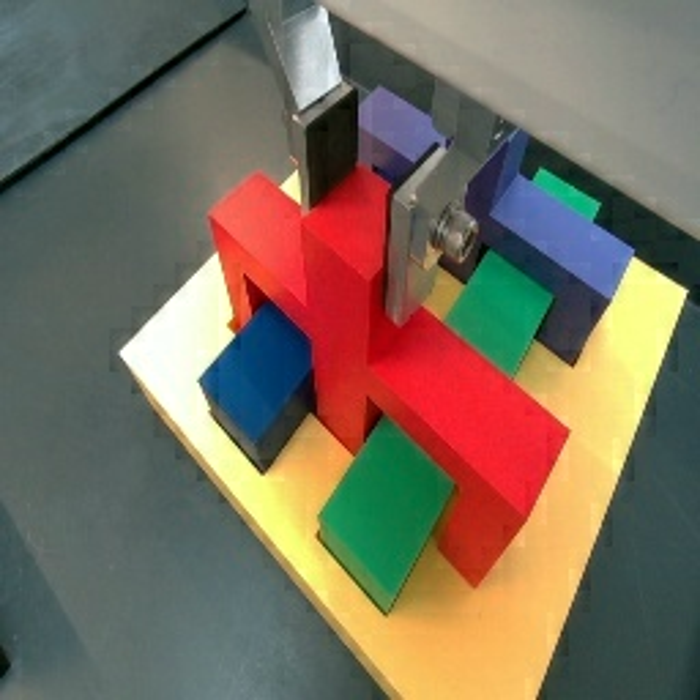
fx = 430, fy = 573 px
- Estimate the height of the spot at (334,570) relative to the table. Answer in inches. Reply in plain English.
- It's 2 inches up.
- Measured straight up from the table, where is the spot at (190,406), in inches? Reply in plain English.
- Its height is 2 inches.
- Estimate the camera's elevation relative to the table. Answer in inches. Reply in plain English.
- The camera is at 10 inches.
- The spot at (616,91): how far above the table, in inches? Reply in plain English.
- It's 8 inches up.
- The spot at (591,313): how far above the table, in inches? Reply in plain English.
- It's 3 inches up.
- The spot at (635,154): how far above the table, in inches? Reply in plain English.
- Its height is 8 inches.
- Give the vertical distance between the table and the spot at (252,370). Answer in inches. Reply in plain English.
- It's 3 inches up.
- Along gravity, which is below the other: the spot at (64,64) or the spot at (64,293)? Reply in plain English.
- It's the spot at (64,293).
